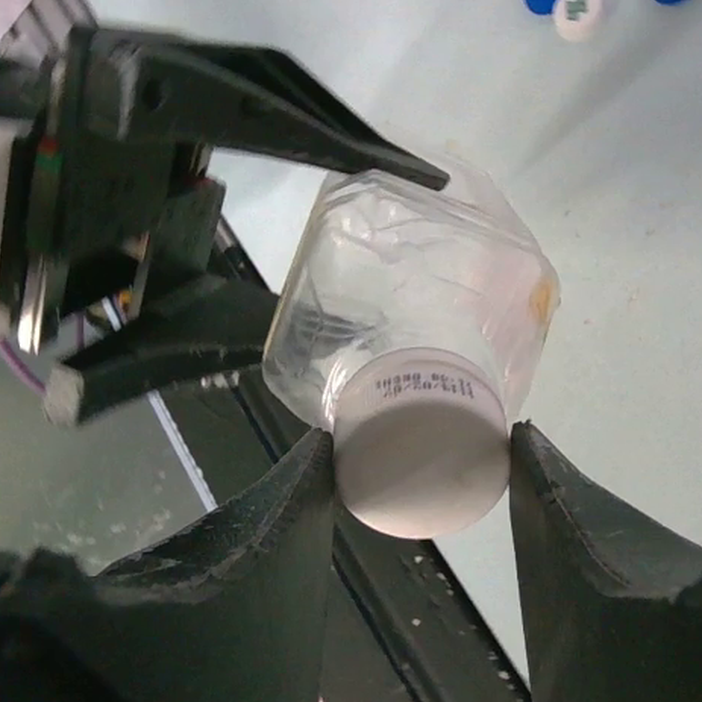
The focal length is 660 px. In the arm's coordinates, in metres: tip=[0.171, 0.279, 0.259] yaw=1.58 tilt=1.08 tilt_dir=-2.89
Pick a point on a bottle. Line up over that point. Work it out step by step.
Bottle: at (417, 305)
Spot straight below the gripper: (422, 437)
Gap right in the image ≈ -0.009 m
Gap up in the image ≈ 0.035 m
Image right, in the arm's axes = (cos(yaw), sin(yaw)) = (cos(1.58), sin(1.58)) = (-0.009, 1.000)
Image up, in the arm's axes = (-sin(yaw), cos(yaw)) = (-1.000, -0.009)
Move = gap right × image right + gap up × image up = -0.009 × (-0.009, 1.000) + 0.035 × (-1.000, -0.009) = (-0.035, -0.009) m
New position = tip + move = (0.171, 0.279) + (-0.035, -0.009) = (0.136, 0.270) m
Length of the move = √((-0.035)² + (-0.009)²) = 0.036 m
Lined up before moving (within 0.02 m)? 0.036 ≥ 0.02, so no
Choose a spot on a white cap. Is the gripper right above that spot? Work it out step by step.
White cap: at (422, 425)
Spot straight below the gripper: (422, 437)
Gap right in the image ≈ 0.006 m
Gap up in the image ≈ 0.002 m
Image right, in the arm's axes = (cos(yaw), sin(yaw)) = (cos(1.58), sin(1.58)) = (-0.009, 1.000)
Image up, in the arm's axes = (-sin(yaw), cos(yaw)) = (-1.000, -0.009)
Move = gap right × image right + gap up × image up = 0.006 × (-0.009, 1.000) + 0.002 × (-1.000, -0.009) = (-0.002, 0.006) m
New position = tip + move = (0.171, 0.279) + (-0.002, 0.006) = (0.169, 0.285) m
Length of the move = √((-0.002)² + 0.006²) = 0.006 m
Lined up (within 0.02 m)? 0.006 < 0.02, so yes
